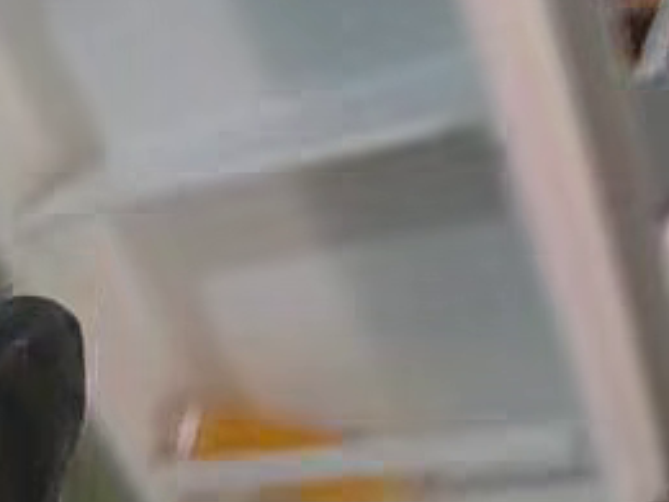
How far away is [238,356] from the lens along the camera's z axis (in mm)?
820

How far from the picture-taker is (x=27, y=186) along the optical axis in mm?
682

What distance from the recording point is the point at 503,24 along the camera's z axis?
1.734 feet

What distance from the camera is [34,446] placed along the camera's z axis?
0.088m

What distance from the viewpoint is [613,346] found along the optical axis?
2.071 feet

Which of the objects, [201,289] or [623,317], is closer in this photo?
[623,317]

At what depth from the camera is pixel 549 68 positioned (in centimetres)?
54.0

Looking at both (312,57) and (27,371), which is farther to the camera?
(312,57)

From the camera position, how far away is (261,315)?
788 mm

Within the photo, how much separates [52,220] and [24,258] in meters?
0.033

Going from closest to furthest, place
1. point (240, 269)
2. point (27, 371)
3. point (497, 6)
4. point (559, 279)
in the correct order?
point (27, 371), point (497, 6), point (559, 279), point (240, 269)

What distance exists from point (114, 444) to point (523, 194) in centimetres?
36.2

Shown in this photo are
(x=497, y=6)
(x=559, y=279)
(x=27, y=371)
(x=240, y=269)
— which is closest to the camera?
(x=27, y=371)

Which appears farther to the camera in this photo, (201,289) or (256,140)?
(201,289)

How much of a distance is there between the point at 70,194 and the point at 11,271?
0.064m

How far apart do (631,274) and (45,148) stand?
38.7 centimetres

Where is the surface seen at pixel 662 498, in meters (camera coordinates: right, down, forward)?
(0.230, 0.173, 0.715)

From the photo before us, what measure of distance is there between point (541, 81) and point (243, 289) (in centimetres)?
31.5

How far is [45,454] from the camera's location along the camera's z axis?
3.61 inches

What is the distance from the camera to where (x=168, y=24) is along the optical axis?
2.119ft

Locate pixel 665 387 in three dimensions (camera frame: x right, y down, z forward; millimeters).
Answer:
(220, 91, 684)

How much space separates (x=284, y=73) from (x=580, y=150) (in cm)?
18.9

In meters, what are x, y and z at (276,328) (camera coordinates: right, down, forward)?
(-0.044, 0.059, 0.792)
